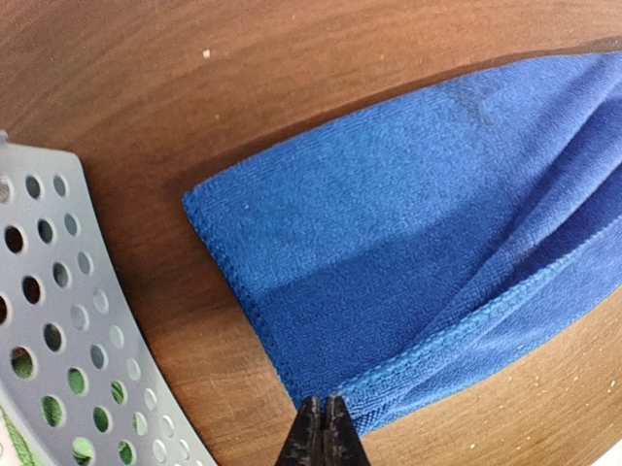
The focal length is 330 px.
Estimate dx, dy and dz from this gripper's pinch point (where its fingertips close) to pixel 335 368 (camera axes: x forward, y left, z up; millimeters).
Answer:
(35, -6, 1)

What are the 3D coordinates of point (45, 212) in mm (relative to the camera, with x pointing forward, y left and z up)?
(79, 88, 10)

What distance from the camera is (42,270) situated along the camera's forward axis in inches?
2.84

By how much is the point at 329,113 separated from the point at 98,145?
9.7 centimetres

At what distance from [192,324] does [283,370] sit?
0.141 feet

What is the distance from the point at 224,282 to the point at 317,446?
76mm

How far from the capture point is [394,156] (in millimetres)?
120

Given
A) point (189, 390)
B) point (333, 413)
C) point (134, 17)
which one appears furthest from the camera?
point (189, 390)

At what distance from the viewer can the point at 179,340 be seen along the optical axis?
0.130m

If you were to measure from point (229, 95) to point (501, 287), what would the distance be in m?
0.137

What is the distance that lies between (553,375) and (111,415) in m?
0.231

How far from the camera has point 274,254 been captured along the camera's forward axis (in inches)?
4.77

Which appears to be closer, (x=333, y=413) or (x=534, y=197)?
(x=333, y=413)

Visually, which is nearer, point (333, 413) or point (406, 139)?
point (333, 413)

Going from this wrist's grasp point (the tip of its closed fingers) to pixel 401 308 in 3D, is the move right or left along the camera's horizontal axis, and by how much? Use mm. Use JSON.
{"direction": "right", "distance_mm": 32}

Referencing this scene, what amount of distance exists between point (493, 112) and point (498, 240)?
0.183ft

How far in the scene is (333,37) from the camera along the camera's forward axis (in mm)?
113

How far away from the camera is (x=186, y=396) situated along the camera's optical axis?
0.136 m

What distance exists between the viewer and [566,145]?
12.1cm

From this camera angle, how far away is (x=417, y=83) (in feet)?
0.392

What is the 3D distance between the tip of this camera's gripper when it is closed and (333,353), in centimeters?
3.6

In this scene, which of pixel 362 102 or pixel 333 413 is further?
pixel 362 102

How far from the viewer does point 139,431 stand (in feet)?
0.304

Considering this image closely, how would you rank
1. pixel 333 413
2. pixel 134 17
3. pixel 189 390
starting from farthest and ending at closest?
pixel 189 390 > pixel 134 17 > pixel 333 413

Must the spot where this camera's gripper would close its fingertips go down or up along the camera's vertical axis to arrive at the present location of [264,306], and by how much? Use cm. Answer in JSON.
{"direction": "up", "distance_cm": 2.8}

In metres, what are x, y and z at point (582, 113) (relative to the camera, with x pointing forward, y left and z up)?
(0.117, -0.131, 0.065)

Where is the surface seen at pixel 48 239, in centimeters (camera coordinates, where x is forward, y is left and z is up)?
(8.0, 8.7, 0.1)
